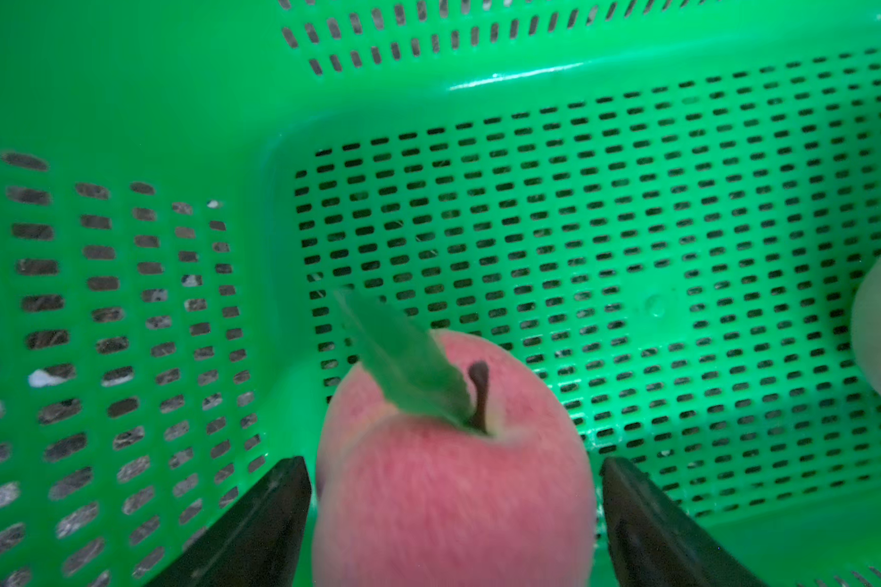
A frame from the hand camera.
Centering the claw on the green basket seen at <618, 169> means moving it 0.069 m to the right and 0.061 m up.
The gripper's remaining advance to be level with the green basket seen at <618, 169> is 0.085 m.
